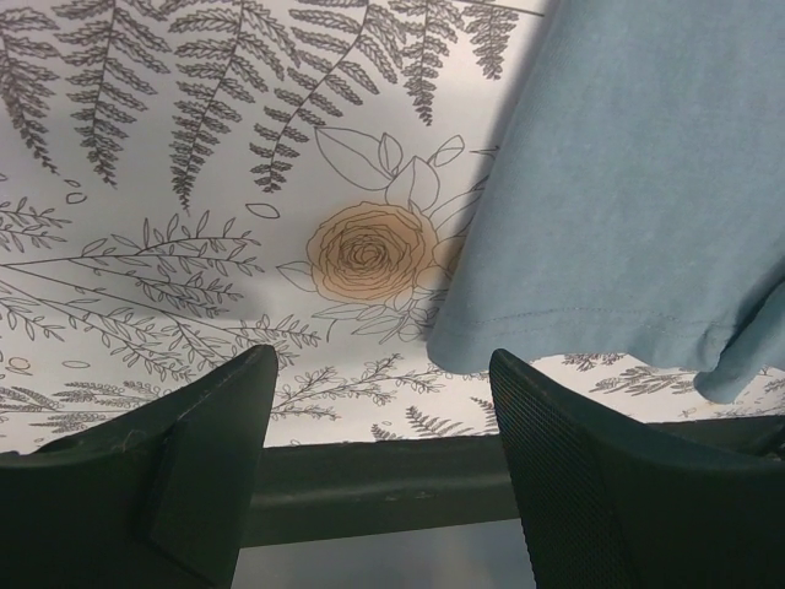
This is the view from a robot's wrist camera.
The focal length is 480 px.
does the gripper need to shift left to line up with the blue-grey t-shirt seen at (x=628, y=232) no
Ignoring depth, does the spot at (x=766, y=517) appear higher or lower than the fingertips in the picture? lower
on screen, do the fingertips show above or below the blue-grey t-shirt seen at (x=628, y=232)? below
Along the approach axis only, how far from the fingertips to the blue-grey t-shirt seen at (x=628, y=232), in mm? approximately 38mm
